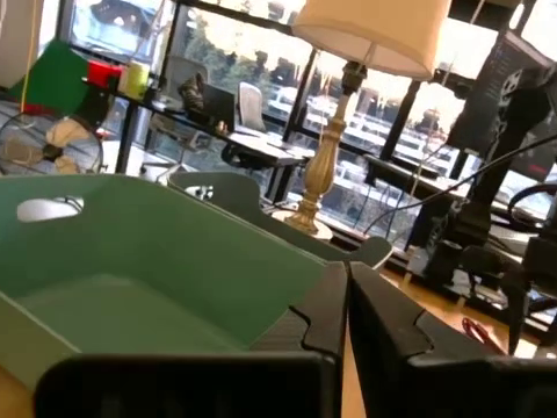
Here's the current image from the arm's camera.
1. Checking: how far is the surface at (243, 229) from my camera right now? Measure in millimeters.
388 mm.
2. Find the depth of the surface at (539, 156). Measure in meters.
1.362 m or so.
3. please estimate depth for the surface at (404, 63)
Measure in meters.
It's roughly 0.606 m from the lens.
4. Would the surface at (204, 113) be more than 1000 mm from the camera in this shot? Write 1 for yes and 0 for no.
1
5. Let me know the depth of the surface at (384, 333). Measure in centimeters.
That's 6.5 cm.
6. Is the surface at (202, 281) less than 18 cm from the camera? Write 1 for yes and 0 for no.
0
